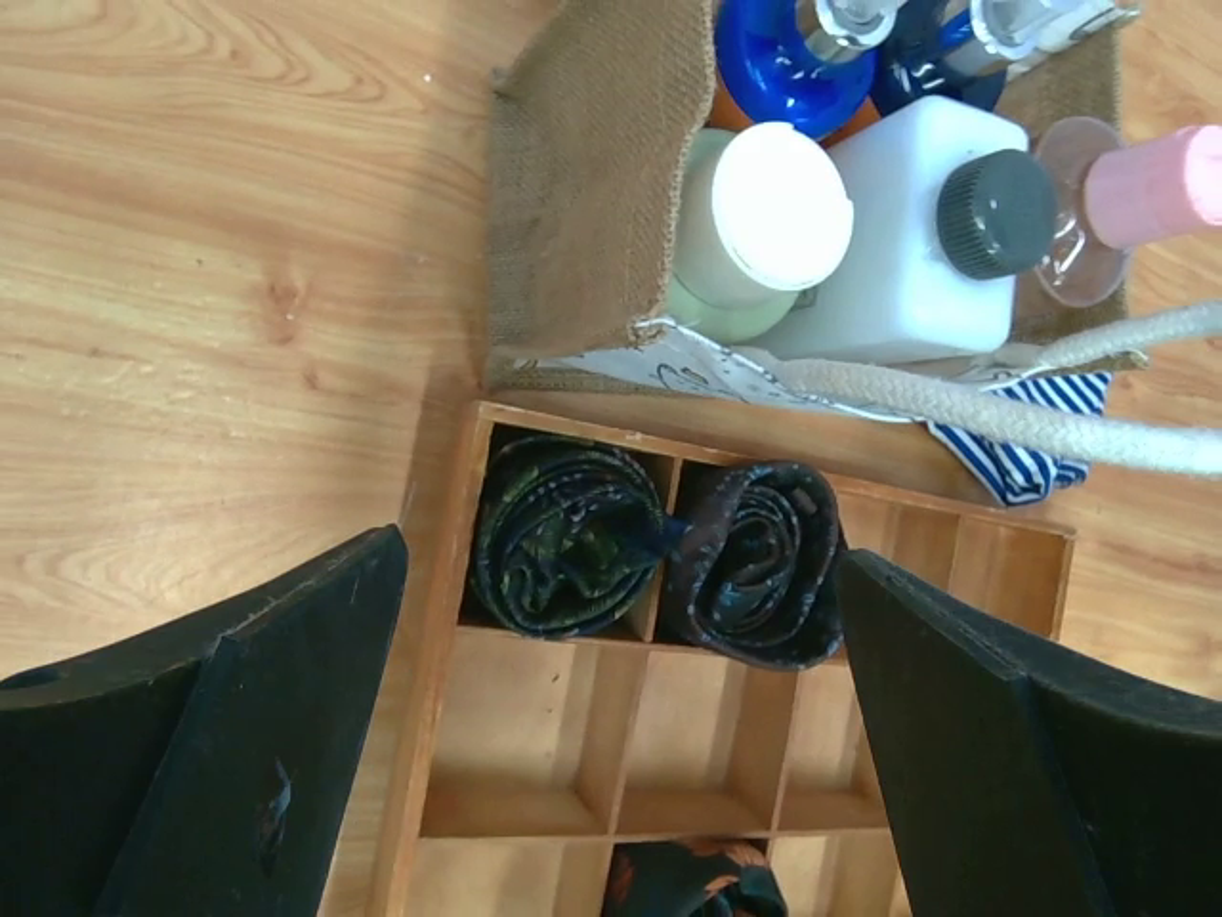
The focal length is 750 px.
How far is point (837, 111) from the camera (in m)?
0.233
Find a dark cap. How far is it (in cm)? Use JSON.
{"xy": [999, 199], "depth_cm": 20.8}
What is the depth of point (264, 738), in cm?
9.5
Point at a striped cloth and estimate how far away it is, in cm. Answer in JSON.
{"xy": [1020, 476], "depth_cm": 43.3}
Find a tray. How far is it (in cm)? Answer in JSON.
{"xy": [548, 753], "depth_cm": 35.2}
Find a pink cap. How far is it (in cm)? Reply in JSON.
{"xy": [1156, 190], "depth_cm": 21.4}
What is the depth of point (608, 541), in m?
0.315
